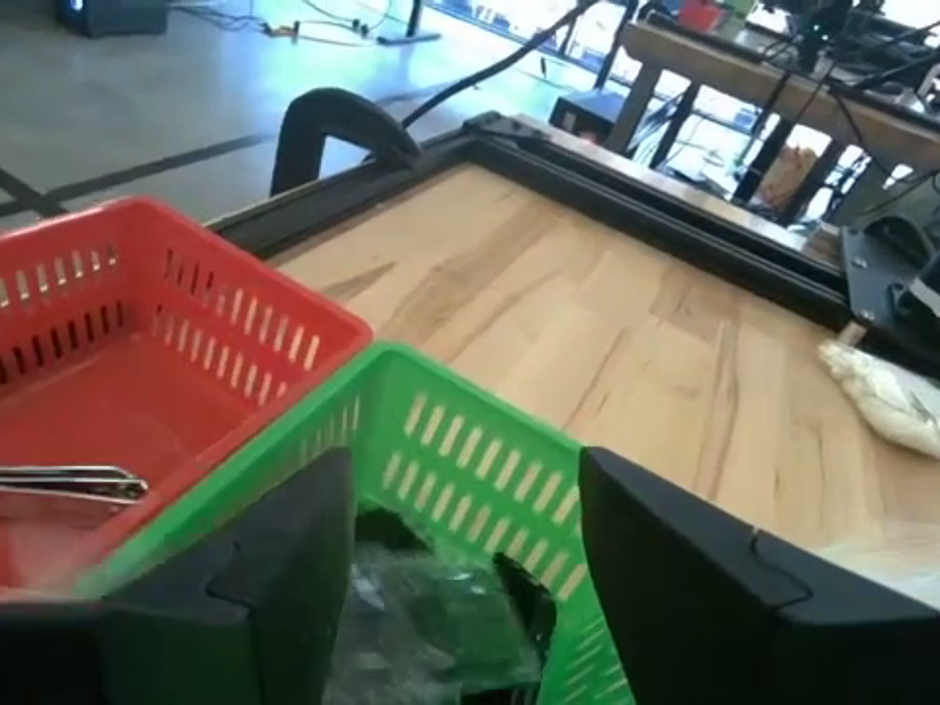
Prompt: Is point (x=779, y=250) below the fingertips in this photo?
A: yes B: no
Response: B

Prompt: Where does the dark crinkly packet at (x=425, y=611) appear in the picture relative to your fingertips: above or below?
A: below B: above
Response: A

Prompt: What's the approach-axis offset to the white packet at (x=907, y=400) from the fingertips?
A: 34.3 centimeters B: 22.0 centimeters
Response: B

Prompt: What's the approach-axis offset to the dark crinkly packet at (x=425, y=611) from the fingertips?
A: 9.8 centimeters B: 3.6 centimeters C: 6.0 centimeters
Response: B

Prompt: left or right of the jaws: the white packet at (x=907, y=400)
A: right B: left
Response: A

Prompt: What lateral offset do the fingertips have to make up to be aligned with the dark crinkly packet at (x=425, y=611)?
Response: Left 0.9 centimeters.

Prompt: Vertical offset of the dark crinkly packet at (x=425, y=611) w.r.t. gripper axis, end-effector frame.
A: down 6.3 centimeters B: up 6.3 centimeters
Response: A

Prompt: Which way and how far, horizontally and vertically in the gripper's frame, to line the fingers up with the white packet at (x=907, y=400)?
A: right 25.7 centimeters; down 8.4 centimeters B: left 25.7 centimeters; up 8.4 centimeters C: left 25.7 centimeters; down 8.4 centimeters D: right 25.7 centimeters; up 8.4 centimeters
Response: A

